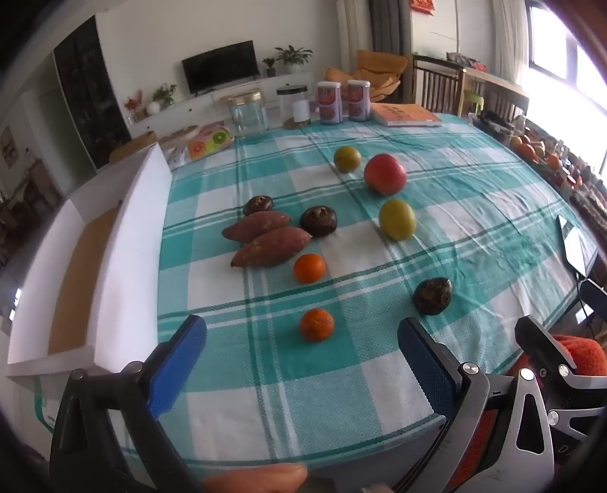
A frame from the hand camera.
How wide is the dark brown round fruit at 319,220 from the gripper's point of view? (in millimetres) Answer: 48 millimetres
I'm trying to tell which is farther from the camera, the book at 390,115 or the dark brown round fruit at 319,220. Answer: the book
